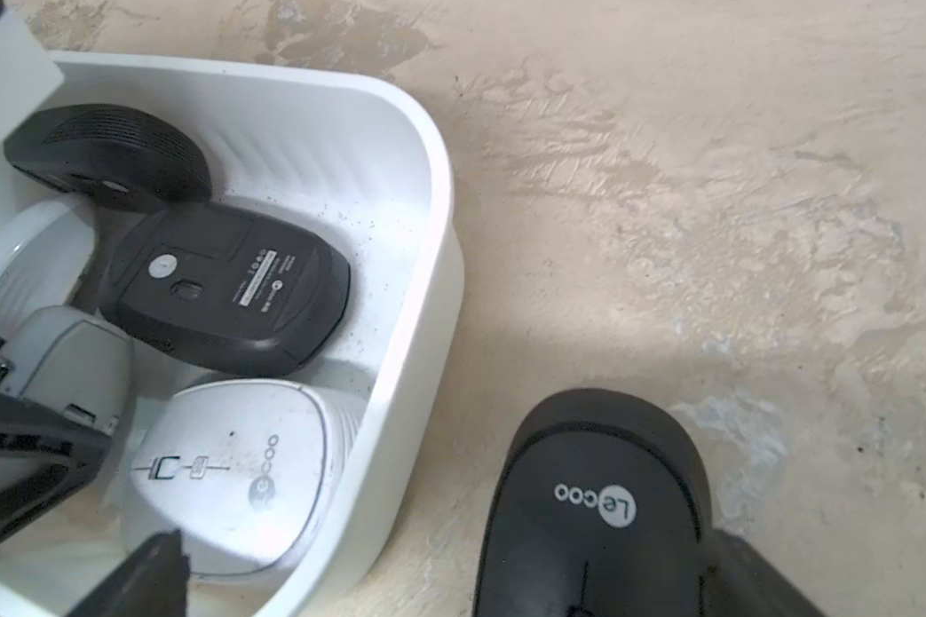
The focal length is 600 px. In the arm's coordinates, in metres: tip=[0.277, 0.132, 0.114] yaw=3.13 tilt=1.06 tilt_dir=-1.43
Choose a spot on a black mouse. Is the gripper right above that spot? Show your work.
Black mouse: pixel (589, 583)
Where the gripper would land: (520, 604)
Gap right in the picture ≈ 0.018 m
Gap up in the picture ≈ 0.004 m
Picture right, in the arm's axes = (cos(yaw), sin(yaw)) = (cos(3.13), sin(3.13)) = (-1.000, 0.012)
Picture up, in the arm's axes = (-sin(yaw), cos(yaw)) = (-0.012, -1.000)
Move = gap right * picture right + gap up * picture up = 0.018 * (-1.000, 0.012) + 0.004 * (-0.012, -1.000) = (-0.018, -0.004) m
Goal = tip + move = (0.277, 0.132) + (-0.018, -0.004) = (0.259, 0.128) m
Distance to move = sqrt((-0.018)^2 + (-0.004)^2) = 0.018 m
Lined up (within 0.02 m)? 0.018 < 0.02, so yes
